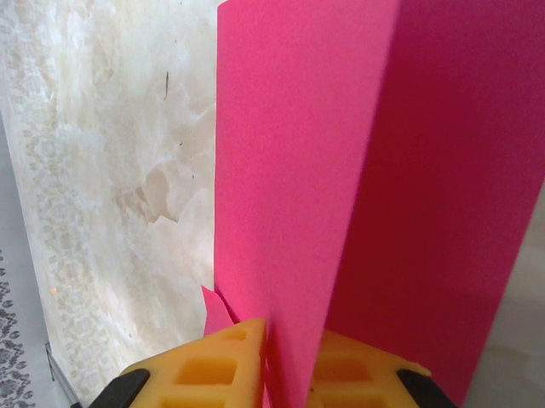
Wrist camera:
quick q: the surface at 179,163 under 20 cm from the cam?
Yes.
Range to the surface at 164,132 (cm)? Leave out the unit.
15.1
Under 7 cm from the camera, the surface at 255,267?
No.
